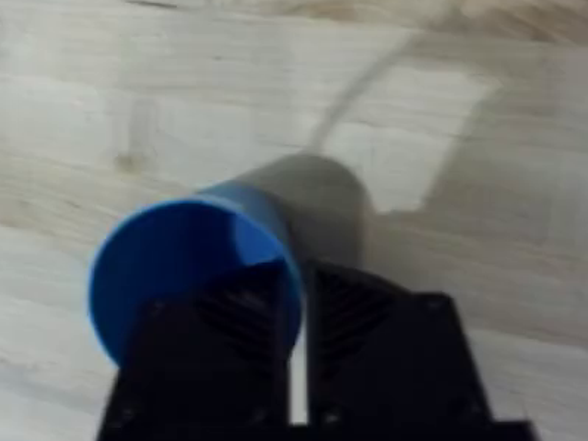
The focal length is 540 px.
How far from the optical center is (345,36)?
0.853 ft

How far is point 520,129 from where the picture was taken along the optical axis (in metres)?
0.25

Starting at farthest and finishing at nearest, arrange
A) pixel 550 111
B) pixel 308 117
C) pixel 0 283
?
pixel 0 283, pixel 308 117, pixel 550 111

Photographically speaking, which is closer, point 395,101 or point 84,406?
point 395,101

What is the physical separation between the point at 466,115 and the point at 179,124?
0.483ft

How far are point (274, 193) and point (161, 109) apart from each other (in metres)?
0.08

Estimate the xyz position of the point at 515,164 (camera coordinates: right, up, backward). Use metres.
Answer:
(0.103, 0.026, -0.253)

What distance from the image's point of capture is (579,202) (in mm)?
249

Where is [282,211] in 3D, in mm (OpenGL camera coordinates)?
(-6, 5, -286)

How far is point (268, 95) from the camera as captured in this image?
0.901ft

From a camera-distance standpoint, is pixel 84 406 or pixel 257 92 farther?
pixel 84 406

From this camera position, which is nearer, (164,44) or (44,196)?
(164,44)

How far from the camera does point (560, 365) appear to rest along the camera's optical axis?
0.27 metres

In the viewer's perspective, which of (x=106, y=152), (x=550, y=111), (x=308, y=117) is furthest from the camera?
(x=106, y=152)

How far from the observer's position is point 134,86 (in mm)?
292

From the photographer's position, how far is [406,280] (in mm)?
277

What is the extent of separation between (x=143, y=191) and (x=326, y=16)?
0.14 metres

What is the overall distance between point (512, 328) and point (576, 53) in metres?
0.13

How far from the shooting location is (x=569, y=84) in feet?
0.79

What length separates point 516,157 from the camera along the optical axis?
25.2 cm

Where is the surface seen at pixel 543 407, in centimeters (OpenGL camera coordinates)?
(12.6, -9.5, -27.3)

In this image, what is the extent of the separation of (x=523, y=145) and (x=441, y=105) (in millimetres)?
42

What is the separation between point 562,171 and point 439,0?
9.6 centimetres
